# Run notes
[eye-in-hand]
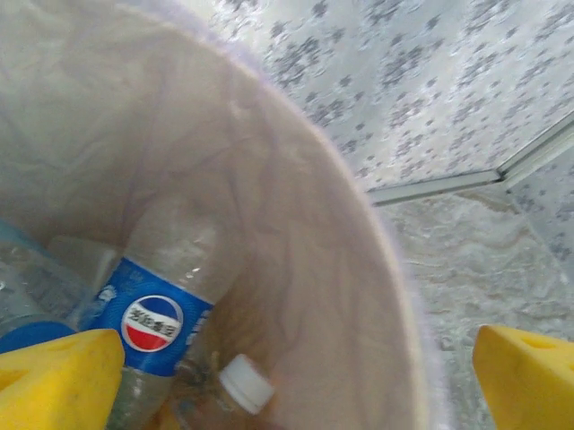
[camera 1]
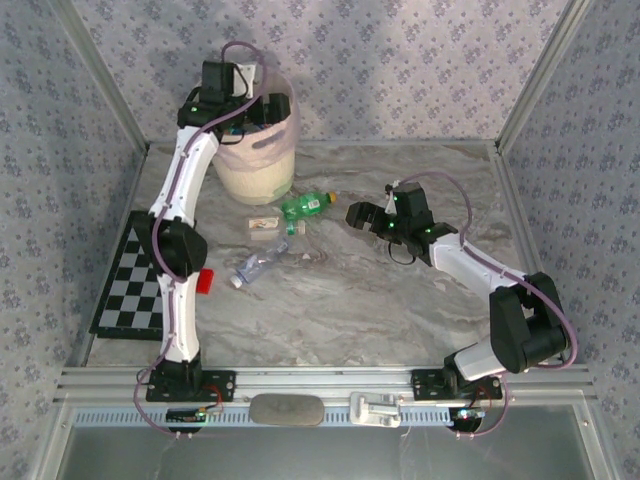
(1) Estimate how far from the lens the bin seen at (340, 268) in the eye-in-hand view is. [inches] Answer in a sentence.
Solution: The range from the camera to the bin seen at (340, 268) in the eye-in-hand view is 5.8 inches.
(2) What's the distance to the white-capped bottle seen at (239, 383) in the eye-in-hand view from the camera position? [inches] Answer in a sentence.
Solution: The picture puts the white-capped bottle seen at (239, 383) in the eye-in-hand view at a depth of 7.6 inches.
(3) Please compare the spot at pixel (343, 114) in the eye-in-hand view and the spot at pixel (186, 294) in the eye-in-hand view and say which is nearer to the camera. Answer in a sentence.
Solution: Between the spot at pixel (343, 114) in the eye-in-hand view and the spot at pixel (186, 294) in the eye-in-hand view, the one that comes first in depth is the spot at pixel (186, 294) in the eye-in-hand view.
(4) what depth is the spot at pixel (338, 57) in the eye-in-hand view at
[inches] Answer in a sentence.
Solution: The spot at pixel (338, 57) in the eye-in-hand view sits 11.6 inches from the camera.
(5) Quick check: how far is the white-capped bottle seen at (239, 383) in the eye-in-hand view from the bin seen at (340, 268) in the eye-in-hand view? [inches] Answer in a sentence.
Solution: As the crow flies, the white-capped bottle seen at (239, 383) in the eye-in-hand view to the bin seen at (340, 268) in the eye-in-hand view is 3.8 inches.
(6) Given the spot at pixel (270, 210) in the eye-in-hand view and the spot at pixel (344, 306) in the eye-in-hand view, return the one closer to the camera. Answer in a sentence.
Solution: Of the spot at pixel (270, 210) in the eye-in-hand view and the spot at pixel (344, 306) in the eye-in-hand view, the one in front from the camera's view is the spot at pixel (344, 306) in the eye-in-hand view.
